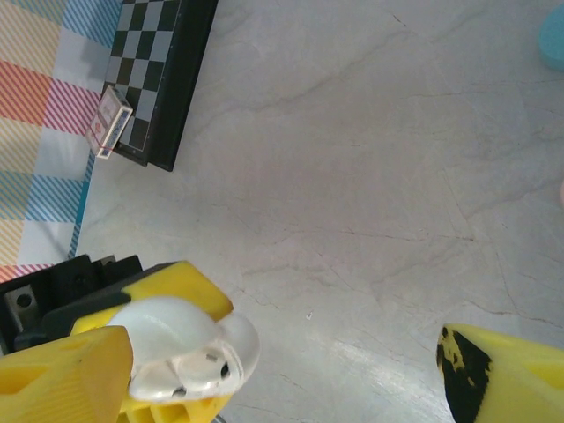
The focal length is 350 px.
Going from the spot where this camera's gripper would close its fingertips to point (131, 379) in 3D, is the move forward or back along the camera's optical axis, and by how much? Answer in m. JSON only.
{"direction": "forward", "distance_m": 0.023}

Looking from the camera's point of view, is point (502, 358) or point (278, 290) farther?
point (278, 290)

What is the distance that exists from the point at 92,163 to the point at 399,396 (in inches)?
26.21

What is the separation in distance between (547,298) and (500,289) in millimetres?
26

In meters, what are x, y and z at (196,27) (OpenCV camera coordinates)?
(-0.107, -0.241, 0.448)

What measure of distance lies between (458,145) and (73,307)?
272 mm

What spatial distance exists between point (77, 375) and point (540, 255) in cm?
27.1

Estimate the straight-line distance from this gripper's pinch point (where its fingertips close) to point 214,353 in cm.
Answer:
3.0

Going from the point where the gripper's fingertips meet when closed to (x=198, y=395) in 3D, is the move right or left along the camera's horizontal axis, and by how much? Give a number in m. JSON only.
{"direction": "left", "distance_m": 0.028}

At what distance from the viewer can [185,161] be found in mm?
472

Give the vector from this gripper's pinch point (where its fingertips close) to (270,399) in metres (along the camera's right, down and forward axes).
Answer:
(-0.009, 0.158, 0.264)

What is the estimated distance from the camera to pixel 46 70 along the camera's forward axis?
59.2 cm

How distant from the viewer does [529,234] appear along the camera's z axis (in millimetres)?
235

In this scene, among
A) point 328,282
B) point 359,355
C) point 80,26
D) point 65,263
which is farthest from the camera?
point 80,26

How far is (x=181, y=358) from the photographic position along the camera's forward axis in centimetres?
11.0

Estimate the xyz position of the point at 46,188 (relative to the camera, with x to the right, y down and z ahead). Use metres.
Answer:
(-0.433, -0.046, 0.641)

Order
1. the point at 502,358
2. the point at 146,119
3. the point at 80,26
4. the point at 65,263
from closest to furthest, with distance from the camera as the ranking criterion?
the point at 502,358 < the point at 65,263 < the point at 146,119 < the point at 80,26

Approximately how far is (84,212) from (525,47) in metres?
0.687

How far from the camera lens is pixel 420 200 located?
11.05 inches

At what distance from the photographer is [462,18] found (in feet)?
0.892

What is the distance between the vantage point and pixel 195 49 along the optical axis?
1.493 ft

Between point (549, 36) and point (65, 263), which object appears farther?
point (549, 36)

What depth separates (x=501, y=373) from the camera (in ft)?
0.220

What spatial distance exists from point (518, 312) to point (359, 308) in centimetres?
11.7

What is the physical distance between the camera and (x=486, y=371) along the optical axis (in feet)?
0.236

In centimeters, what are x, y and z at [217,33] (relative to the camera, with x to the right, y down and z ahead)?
(-8.0, -23.6, 45.2)

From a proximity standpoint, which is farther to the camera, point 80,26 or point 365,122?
point 80,26
